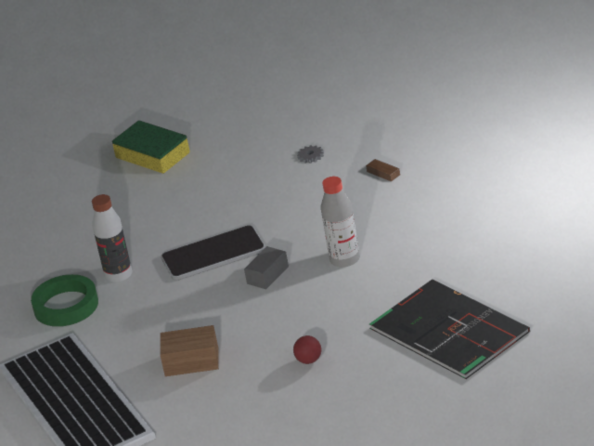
depth to the bottle located at (110, 240) (metres):
3.90
straight-line distance the point at (313, 337) to the block located at (188, 350) (metres):
0.19
measured depth of the keyboard located at (74, 397) (metres):
3.69
camera depth of the block located at (188, 350) (metres):
3.70
the point at (9, 369) observed depth (metres):
3.77
3D dist the keyboard located at (74, 397) to the sponge located at (150, 146) (metres):
0.64
farther from camera (the point at (481, 8) vs the point at (121, 316)):
point at (481, 8)
camera depth of the sponge located at (150, 146) (metres):
4.19
